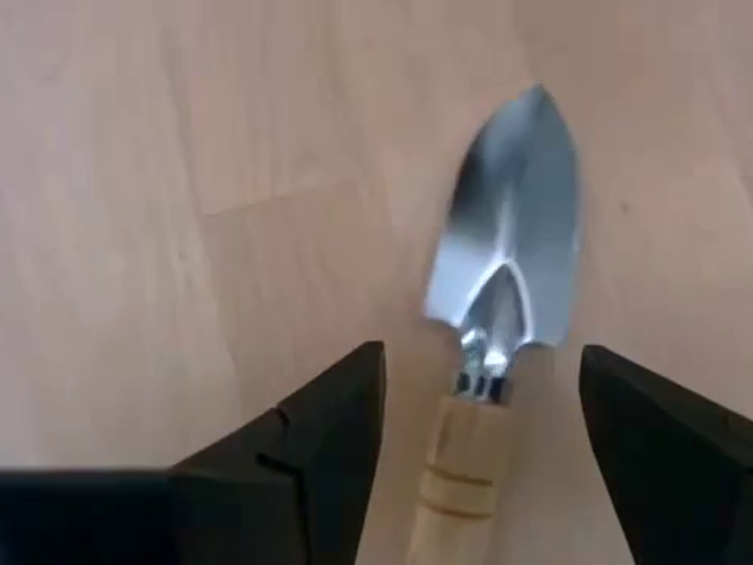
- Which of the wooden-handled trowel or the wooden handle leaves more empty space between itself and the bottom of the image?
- The wooden-handled trowel.
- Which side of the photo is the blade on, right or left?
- Right.
